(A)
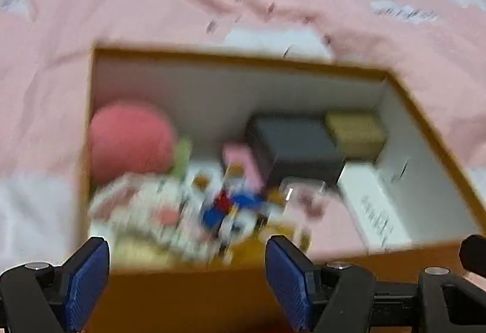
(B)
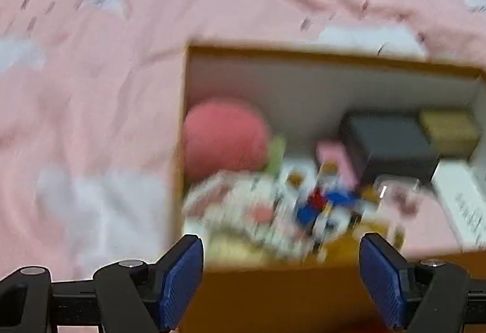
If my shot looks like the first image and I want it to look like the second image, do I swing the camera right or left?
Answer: left
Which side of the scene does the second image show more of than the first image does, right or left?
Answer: left
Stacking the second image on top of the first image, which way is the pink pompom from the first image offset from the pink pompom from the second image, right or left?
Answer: left
